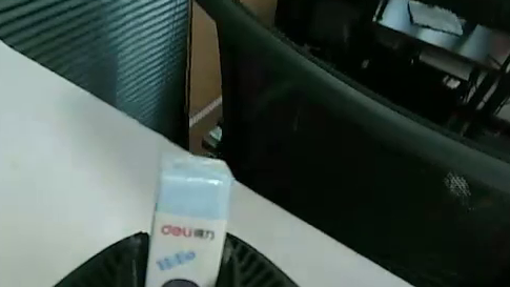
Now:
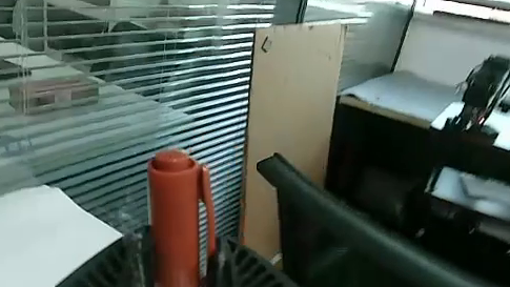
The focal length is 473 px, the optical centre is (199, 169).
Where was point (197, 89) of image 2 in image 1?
out of view
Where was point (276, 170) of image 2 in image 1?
[215, 1]
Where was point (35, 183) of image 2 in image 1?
out of view
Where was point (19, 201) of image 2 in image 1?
out of view
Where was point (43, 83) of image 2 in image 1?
out of view
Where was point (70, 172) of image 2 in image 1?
out of view
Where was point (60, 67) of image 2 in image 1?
out of view
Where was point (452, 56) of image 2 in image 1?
out of view
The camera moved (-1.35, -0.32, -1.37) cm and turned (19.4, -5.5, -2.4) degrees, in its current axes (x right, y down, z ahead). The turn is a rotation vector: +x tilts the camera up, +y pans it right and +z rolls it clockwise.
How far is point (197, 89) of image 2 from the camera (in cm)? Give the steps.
Same point in image 1: out of view, so can't triangulate
Depth ~ 115.9 cm
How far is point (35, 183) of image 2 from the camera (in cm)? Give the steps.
Same point in image 1: out of view, so can't triangulate
Depth ~ 89.8 cm
